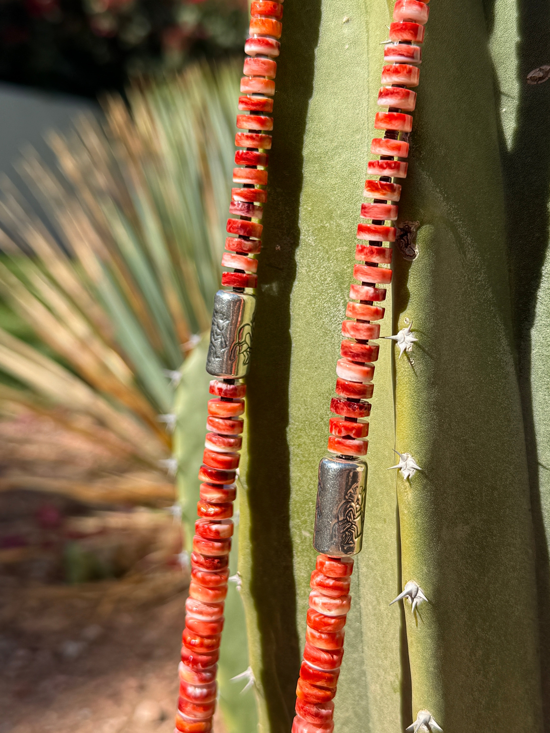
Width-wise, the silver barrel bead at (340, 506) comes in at 1.0cm.
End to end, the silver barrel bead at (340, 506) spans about 2.0cm.
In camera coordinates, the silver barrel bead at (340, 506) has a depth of 21.6cm.
